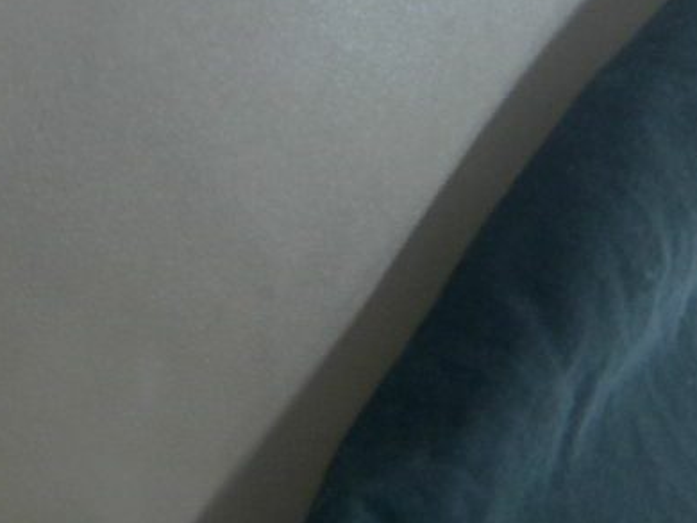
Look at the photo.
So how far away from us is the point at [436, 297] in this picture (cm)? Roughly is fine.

19 cm.

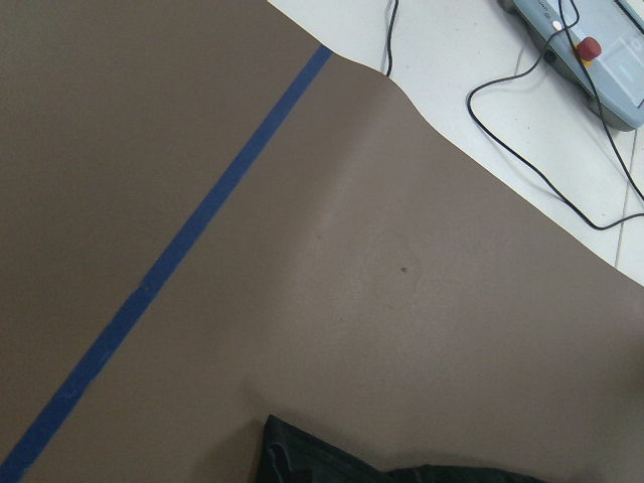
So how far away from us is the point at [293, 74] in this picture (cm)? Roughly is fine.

31 cm.

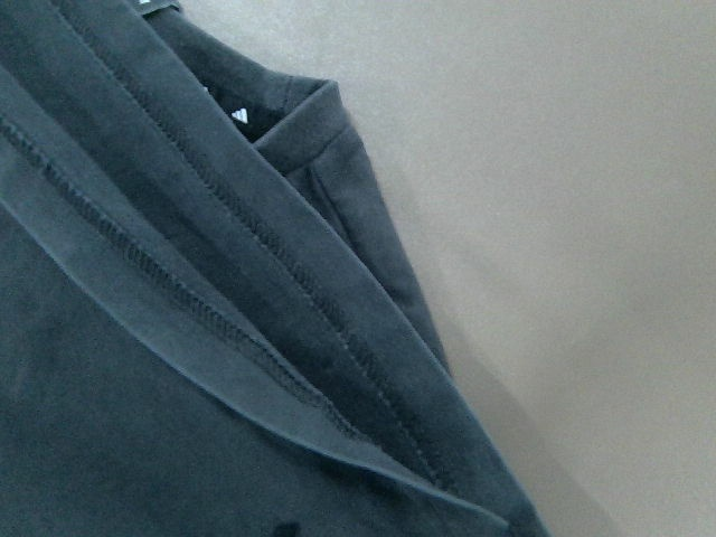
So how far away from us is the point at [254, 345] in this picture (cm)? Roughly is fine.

17 cm.

